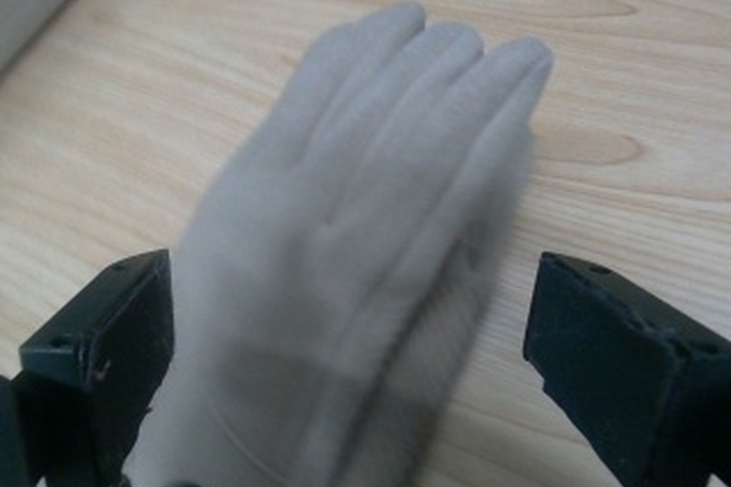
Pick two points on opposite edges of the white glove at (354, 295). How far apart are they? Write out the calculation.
Physical size: about 10.1 cm
Opposite edges: (184, 241), (471, 333)
Size in pixels = sqrt((471 - 184)^2 + (333 - 241)^2) = 301 px
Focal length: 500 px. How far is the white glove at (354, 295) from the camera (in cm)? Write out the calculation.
Depth = focal length * physical size / size in pixels = 500 * 10.1 / 301 = 16.8 cm
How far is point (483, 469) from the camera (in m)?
0.131
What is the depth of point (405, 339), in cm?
13.7
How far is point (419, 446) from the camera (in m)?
0.134
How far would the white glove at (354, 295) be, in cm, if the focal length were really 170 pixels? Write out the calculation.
Depth = focal length * physical size / size in pixels = 170 * 10.1 / 301 = 5.7 cm
